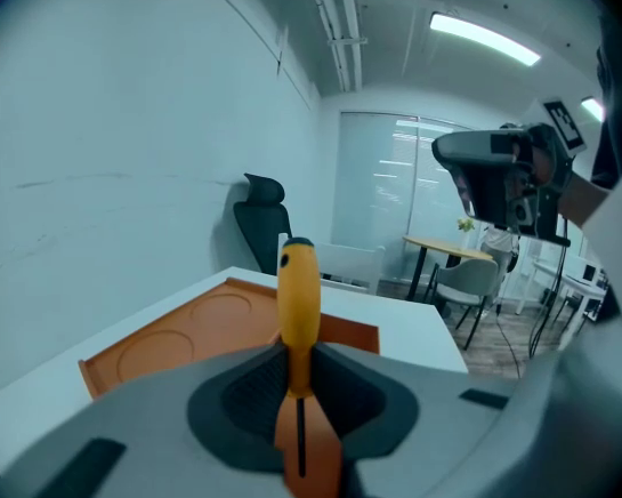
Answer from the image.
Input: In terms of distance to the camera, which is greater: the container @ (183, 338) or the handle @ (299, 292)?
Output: The container
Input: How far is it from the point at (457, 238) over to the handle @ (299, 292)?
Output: Roughly 287.4 cm
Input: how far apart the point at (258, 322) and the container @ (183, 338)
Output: Roughly 8.7 cm
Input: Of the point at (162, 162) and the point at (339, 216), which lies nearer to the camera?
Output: The point at (162, 162)
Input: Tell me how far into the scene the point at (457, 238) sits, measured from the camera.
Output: Roughly 206.6 cm
